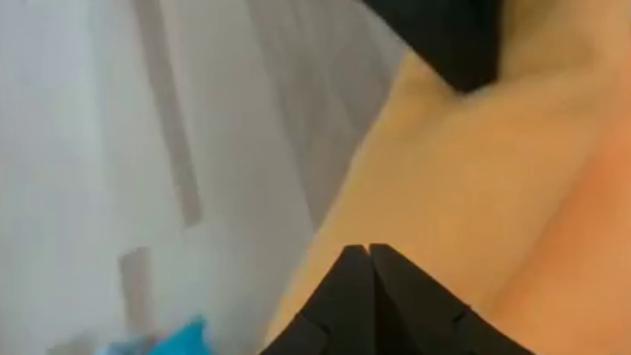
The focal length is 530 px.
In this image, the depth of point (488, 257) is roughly 15.0cm.
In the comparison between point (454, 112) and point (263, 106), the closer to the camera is point (454, 112).
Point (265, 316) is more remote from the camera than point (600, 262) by 3.7cm.
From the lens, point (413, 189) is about 15.6cm away.
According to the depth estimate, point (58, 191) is 25.6cm from the camera.
